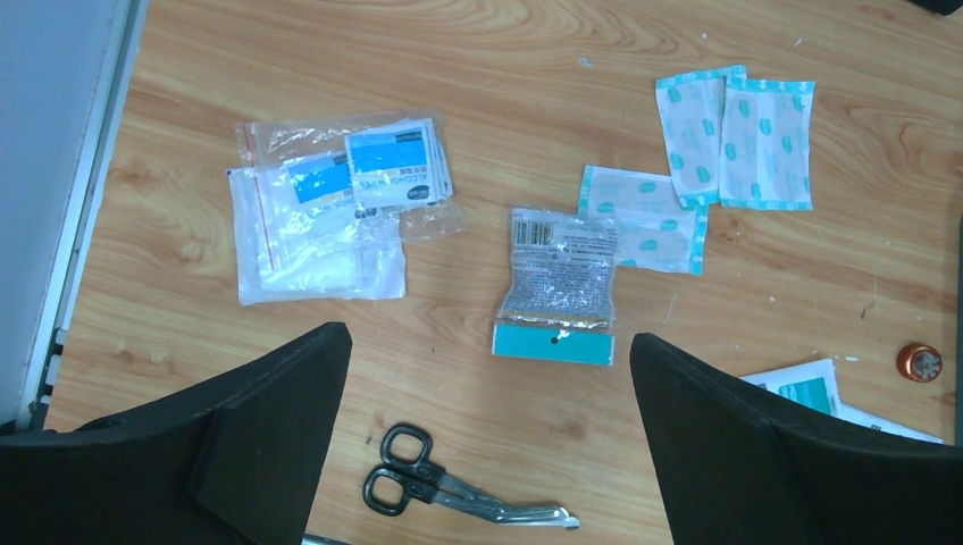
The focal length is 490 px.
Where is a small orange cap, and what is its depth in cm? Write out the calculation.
Position in the image: (919, 362)
Edges: (915, 382), (922, 344)
Size in the image = √((922 − 915)² + (382 − 344)²) = 39 px
Physical size ≈ 2.6 cm
Depth = focal length × physical size ÷ size in the image = 490 × 2.6 ÷ 39 = 32.7 cm
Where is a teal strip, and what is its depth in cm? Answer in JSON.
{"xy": [559, 284], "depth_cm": 31.4}
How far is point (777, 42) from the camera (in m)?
0.327
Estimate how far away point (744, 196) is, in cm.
32.5
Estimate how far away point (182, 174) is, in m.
0.321
